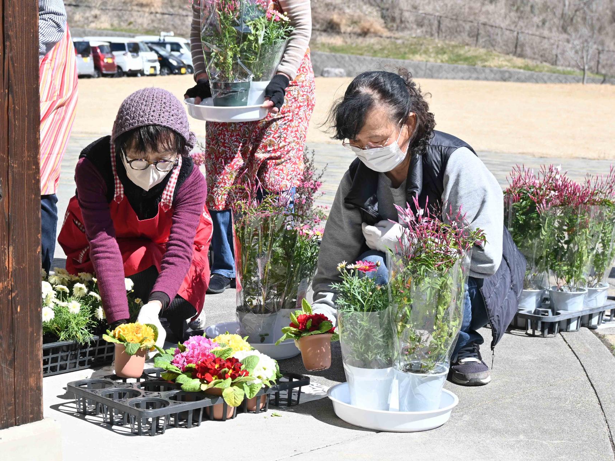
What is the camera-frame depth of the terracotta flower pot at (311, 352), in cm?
311.1
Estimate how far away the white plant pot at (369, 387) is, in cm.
281.6
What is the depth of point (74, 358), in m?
3.277
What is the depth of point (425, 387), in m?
2.789
